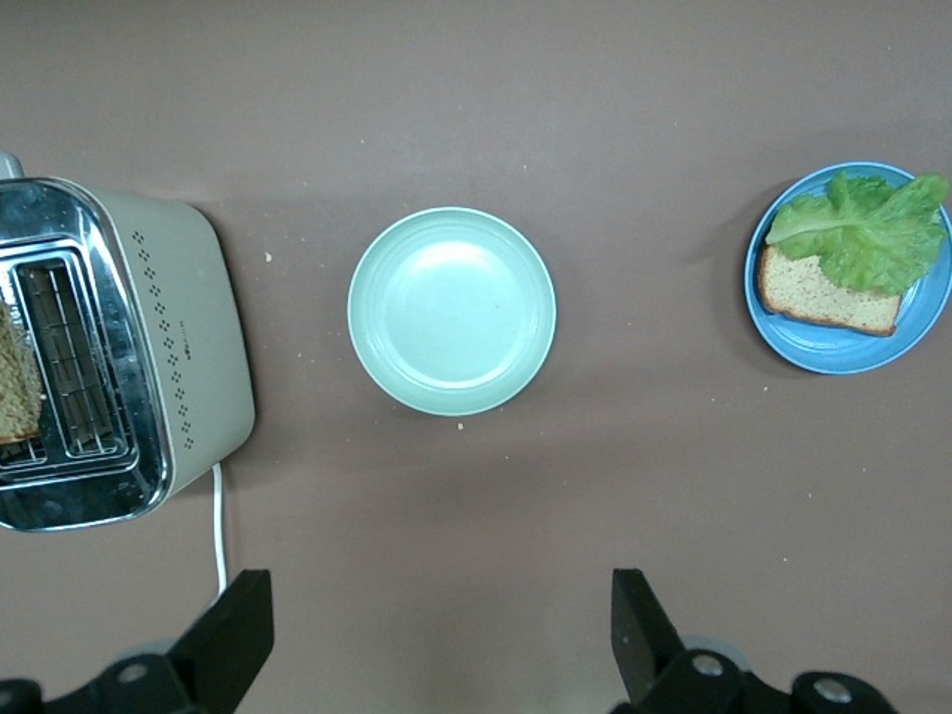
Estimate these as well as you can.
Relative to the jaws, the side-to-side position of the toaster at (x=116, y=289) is 23.8 centimeters to the left.
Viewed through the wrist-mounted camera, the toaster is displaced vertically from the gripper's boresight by 9.2 centimeters up.
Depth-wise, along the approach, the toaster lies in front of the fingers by 23.4 centimeters.
